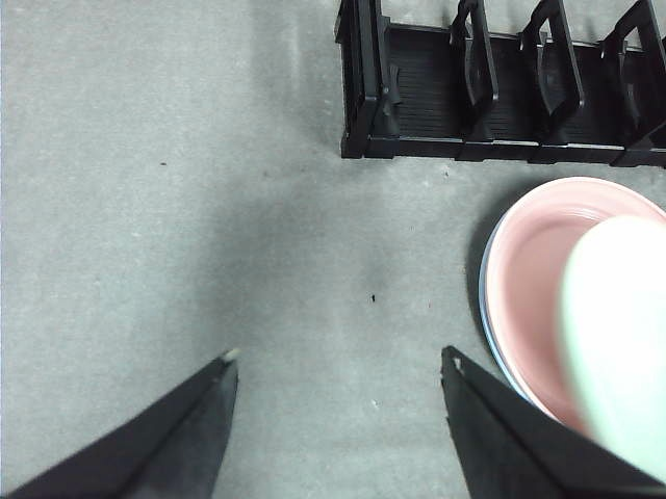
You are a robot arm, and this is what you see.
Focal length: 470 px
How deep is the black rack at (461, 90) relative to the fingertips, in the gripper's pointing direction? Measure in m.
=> Approximately 0.304 m.
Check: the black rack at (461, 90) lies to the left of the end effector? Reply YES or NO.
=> NO.
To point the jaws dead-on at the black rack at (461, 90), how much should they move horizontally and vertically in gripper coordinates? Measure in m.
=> Right 0.098 m, up 0.057 m.
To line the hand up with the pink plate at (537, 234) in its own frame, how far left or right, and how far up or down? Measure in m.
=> Right 0.155 m, down 0.050 m.
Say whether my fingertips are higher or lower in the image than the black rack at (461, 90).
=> Lower.
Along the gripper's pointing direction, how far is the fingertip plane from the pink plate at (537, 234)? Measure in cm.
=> Approximately 25.3 cm.
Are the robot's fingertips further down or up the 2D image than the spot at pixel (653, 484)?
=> Up.
